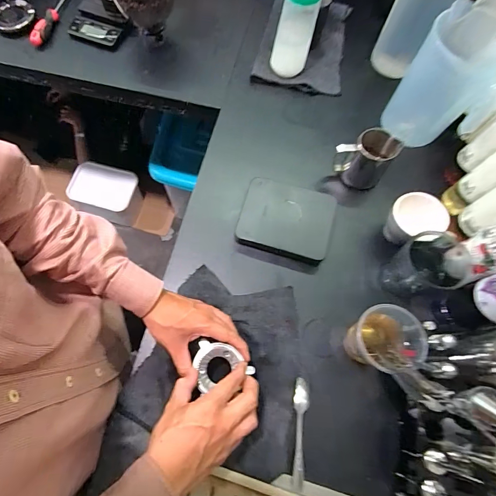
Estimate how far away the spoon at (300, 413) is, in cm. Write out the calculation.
Edges: (301, 377), (300, 491)
True span across the view ≈ 16.6 cm
Span in the image = √((301 − 300)² + (491 − 377)²) = 114 px
Focal length ≈ 330 px
Depth = focal length × true span ÷ span in the image = 330 × 16.6 ÷ 114 = 48.1 cm
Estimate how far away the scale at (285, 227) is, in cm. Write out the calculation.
Edges: (241, 206), (330, 233)
True span across the view ≈ 16.7 cm
Span in the image = √((330 − 241)² + (233 − 206)²) = 93 px
Depth = focal length × true span ÷ span in the image = 330 × 16.7 ÷ 93 = 59.3 cm
